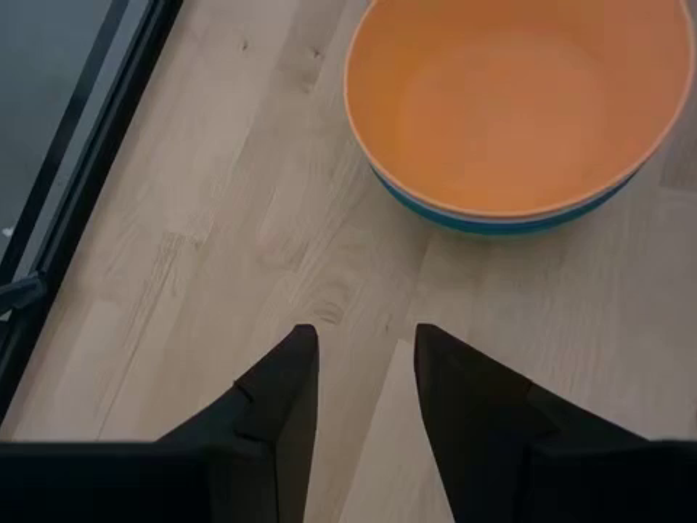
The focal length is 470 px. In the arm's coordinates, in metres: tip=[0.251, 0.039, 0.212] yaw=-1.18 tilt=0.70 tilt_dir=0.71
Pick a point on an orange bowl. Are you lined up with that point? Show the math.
Orange bowl: pixel (522, 100)
Going straight down, the gripper lands at: (430, 391)
Offset right in the picture ≈ 0.069 m
Offset up in the picture ≈ 0.161 m
Picture right, in the arm's axes = (cos(yaw), sin(yaw)) = (cos(-1.18), sin(-1.18)) = (0.381, -0.925)
Picture up, in the arm's axes = (-sin(yaw), cos(yaw)) = (0.925, 0.381)
Move = offset right × picture right + offset up × picture up = 0.069 × (0.381, -0.925) + 0.161 × (0.925, 0.381) = (0.175, -0.002) m
New position = tip + move = (0.251, 0.039) + (0.175, -0.002) = (0.426, 0.037) m
Distance to move = √(0.175² + (-0.002)²) = 0.175 m
Lined up (within 0.02 m)? 0.175 ≥ 0.02, so no
